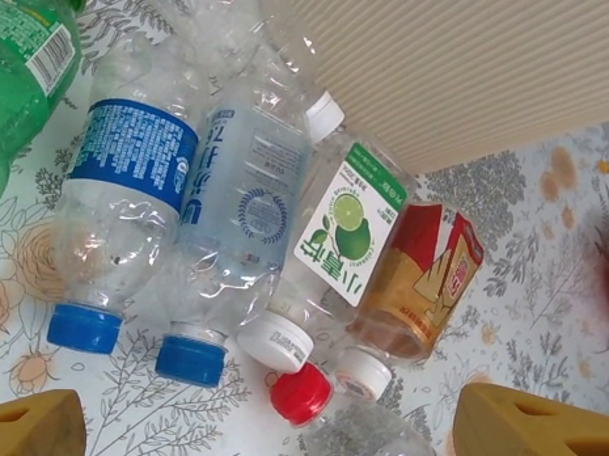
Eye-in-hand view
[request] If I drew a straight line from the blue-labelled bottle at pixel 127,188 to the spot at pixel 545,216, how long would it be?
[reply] Approximately 0.432 m
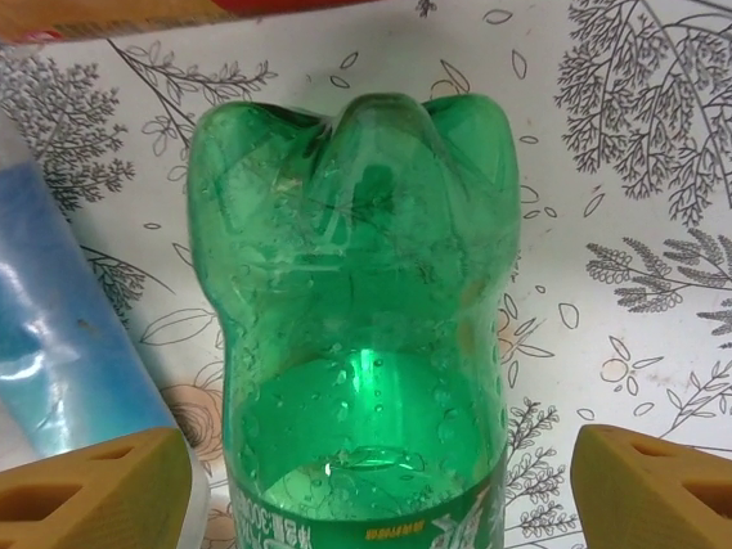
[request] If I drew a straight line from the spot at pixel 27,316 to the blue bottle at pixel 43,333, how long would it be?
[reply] Approximately 0.005 m
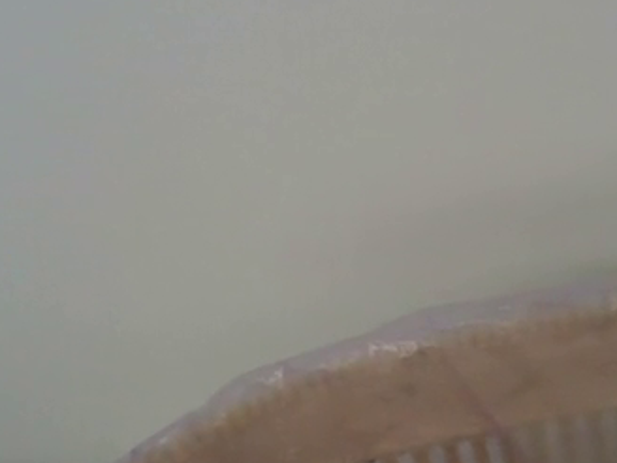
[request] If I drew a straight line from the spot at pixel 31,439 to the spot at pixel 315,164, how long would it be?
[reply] Approximately 0.288 m
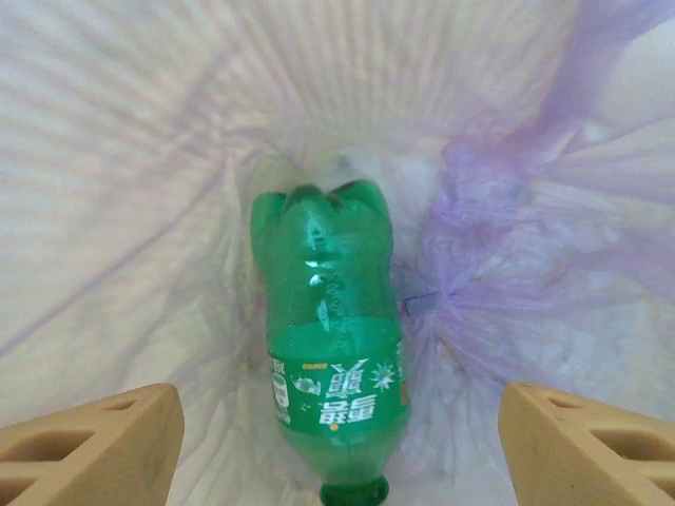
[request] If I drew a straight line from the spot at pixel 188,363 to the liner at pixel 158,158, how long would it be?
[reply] Approximately 0.077 m
